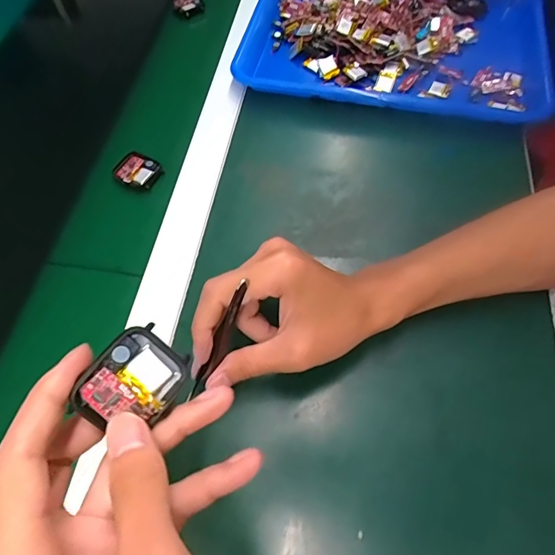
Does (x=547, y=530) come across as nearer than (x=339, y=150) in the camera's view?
Yes

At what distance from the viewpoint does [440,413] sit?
320 mm

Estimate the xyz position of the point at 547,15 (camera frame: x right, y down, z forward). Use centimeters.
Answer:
(32.6, -31.7, 50.2)

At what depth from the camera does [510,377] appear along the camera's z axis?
0.319 meters

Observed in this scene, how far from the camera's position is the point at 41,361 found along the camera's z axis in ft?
1.209

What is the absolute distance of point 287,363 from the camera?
0.274m

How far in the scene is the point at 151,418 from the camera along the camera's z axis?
190 mm

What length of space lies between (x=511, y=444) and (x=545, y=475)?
0.026 metres

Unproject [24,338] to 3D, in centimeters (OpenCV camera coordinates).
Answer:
(-22.3, 5.4, 37.3)

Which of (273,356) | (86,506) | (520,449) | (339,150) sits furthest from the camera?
(339,150)

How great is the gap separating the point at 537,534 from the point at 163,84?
644 millimetres

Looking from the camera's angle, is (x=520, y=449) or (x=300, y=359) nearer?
(x=300, y=359)

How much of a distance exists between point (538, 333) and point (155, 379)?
289 mm

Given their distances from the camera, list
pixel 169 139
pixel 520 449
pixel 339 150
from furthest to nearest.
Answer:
pixel 169 139 → pixel 339 150 → pixel 520 449

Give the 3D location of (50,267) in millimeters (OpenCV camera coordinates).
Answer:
(-207, -10, 384)

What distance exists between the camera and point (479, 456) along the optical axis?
12.16 inches

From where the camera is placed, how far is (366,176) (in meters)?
0.404

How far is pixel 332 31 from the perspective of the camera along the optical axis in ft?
1.571

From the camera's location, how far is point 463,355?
0.325m

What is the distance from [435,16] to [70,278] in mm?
496

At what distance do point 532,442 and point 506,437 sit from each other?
0.017 metres

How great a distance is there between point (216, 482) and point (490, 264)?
0.246m
